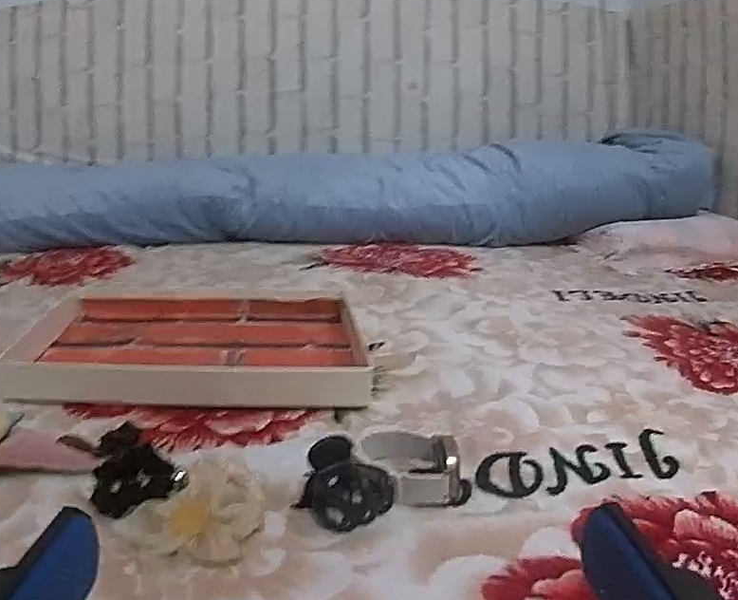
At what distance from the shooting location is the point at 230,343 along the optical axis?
59.5 centimetres

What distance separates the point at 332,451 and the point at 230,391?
0.150m

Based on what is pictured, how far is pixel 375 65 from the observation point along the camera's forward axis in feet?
4.738

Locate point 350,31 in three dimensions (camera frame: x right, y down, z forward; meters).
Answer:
(-0.041, -0.698, 1.411)

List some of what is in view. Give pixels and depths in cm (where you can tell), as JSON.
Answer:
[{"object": "silver cuff", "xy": [421, 465]}, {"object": "black scrunchie", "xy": [132, 473], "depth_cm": 34.9}, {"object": "cream fabric flower", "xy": [217, 511], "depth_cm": 28.9}]

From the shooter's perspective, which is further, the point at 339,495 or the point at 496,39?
the point at 496,39

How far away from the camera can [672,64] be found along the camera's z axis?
131.0cm

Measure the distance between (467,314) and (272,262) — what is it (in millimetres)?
390

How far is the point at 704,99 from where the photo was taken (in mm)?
1195

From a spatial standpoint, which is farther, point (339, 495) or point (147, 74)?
point (147, 74)

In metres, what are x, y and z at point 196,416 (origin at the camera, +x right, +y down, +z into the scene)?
(-0.137, 0.092, 0.447)

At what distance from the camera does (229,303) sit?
0.677m

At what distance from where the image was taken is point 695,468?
37.0 cm

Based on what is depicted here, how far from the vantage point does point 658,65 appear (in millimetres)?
1365

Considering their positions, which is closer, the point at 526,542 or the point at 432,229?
the point at 526,542

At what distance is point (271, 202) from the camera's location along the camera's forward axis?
1083mm

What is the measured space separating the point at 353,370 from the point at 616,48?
1.497 metres

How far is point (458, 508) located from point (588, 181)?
3.069 ft
